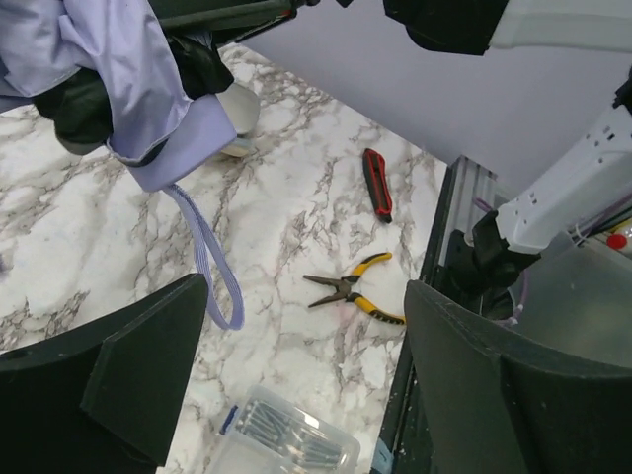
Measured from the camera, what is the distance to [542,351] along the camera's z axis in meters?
0.080

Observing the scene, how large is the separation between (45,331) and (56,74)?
1.226 ft

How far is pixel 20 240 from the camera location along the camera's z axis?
0.434m

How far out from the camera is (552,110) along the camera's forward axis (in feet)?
2.259

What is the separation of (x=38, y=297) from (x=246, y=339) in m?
0.229

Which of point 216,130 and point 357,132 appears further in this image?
point 357,132

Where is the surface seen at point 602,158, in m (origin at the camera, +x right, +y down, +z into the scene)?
(0.281, -0.082, 0.378)

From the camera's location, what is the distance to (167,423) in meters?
0.116

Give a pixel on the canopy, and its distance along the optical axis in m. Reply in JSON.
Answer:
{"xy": [118, 69], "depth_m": 0.121}

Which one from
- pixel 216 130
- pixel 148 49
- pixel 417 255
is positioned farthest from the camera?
pixel 417 255

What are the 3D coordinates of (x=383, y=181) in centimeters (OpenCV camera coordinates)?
(11.3, -10.5, 67.4)

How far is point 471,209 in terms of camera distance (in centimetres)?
74.5

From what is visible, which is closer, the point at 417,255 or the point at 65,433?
the point at 65,433

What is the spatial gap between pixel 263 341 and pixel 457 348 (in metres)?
0.405

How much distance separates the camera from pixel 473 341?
0.086 meters

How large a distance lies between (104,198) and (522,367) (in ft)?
1.752

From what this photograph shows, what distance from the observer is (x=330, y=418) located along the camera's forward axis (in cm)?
45.4

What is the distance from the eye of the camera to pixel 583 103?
2.179 feet
